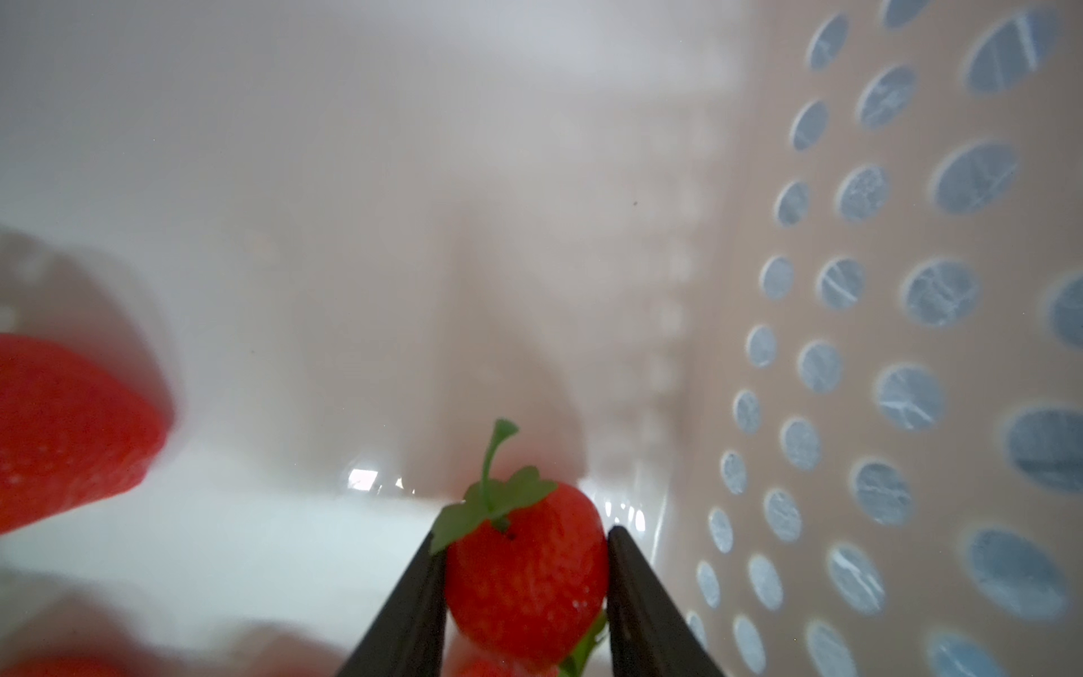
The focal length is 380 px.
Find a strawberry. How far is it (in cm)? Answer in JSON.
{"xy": [520, 537], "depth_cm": 8.5}
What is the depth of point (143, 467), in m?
0.096
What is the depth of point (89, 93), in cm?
8.2
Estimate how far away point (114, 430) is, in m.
0.086
